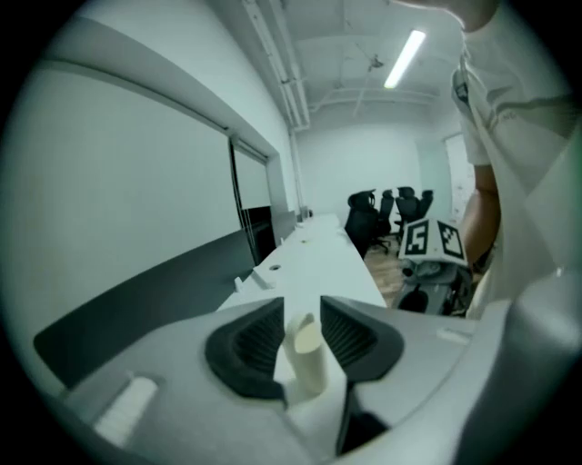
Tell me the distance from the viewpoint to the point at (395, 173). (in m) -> 2.542 m
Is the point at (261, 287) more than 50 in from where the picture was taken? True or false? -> false
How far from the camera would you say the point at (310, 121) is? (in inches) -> 102.1 in
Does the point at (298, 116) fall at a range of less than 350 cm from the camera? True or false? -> true
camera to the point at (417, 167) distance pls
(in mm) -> 2403 mm
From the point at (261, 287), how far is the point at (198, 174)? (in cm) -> 67.1 cm
